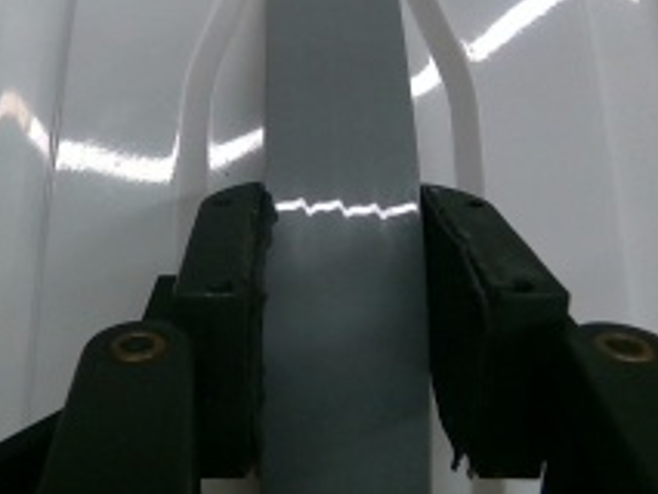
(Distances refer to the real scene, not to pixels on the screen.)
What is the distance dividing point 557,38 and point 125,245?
0.105 metres

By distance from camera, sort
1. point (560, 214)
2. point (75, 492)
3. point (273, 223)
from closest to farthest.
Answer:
point (75, 492)
point (273, 223)
point (560, 214)

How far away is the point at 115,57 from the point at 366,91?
52mm

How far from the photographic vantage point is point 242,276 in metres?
0.078

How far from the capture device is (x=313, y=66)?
112mm

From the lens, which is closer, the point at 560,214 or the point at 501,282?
the point at 501,282

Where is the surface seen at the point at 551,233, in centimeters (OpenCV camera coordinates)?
(4.6, -0.3, 14.1)

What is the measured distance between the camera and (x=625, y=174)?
145 millimetres

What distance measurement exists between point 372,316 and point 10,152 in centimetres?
7.4

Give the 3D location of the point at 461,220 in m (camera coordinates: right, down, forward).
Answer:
(0.018, -0.004, 0.093)

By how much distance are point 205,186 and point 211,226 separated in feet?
0.114

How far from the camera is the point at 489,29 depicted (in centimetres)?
14.7

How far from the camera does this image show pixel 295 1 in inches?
4.74

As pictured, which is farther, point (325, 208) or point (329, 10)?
point (329, 10)

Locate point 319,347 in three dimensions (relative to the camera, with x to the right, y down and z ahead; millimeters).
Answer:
(-1, 14, 95)

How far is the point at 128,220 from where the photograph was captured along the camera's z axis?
11.9 centimetres

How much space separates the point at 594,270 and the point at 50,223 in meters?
0.109

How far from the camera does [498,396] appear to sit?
79 mm

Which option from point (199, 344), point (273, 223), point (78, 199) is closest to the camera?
point (199, 344)

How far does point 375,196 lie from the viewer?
0.335 feet

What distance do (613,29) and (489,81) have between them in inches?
1.51

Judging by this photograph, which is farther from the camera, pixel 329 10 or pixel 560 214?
pixel 560 214

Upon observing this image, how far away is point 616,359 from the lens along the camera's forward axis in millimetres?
71
